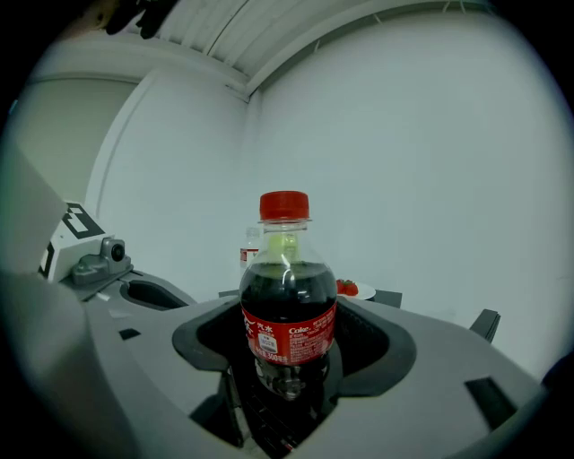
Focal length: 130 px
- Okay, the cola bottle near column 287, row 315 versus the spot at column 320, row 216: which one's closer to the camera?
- the cola bottle near column 287, row 315
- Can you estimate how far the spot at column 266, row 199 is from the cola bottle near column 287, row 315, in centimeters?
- 7.4 centimeters
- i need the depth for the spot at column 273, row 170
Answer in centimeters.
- 79.7 centimeters
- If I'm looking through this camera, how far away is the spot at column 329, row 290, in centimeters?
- 8.6 centimeters
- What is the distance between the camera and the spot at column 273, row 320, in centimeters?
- 7.2 centimeters
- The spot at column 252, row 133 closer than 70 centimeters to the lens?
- no
